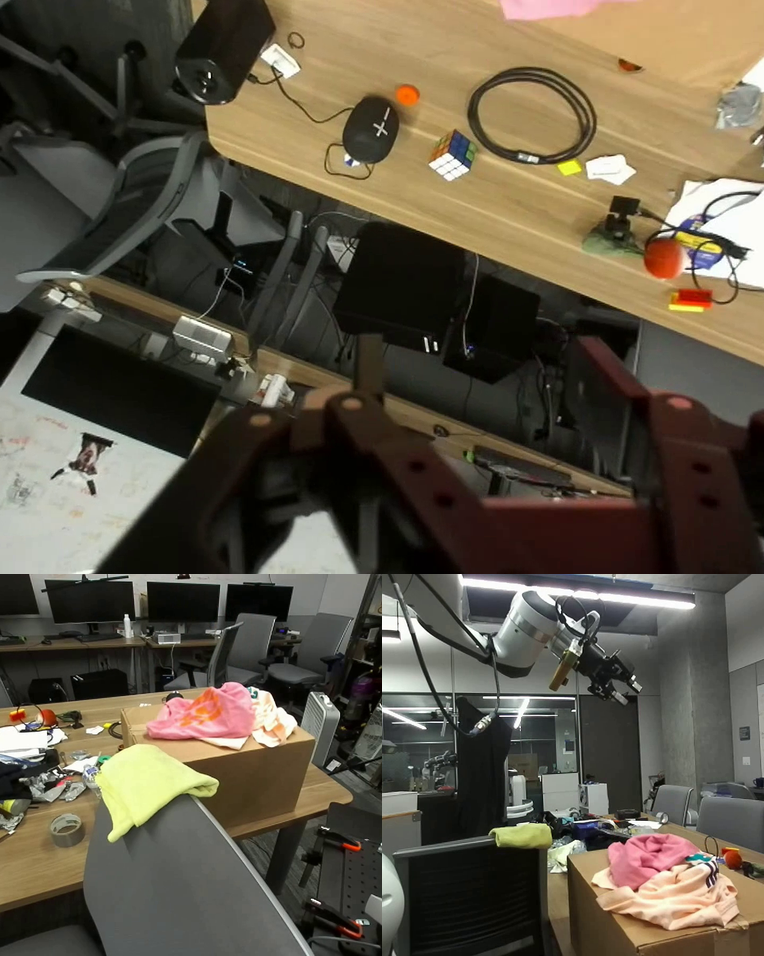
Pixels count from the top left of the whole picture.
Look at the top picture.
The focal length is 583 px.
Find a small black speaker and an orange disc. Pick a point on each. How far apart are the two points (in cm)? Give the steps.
Small black speaker: pixel (370, 131), depth ≈ 103.5 cm
Orange disc: pixel (408, 93), depth ≈ 103.6 cm
Offset in the image plane ≈ 9.3 cm
Depth offset = 103.6 − 103.5 = 0.1 cm
Distance = √(offset in the image plane² + depth offset²) = √(9.3² + 0.1²) = 9.3 cm
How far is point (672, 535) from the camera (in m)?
0.079
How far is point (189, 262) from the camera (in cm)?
311.1
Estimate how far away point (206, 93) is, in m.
0.967
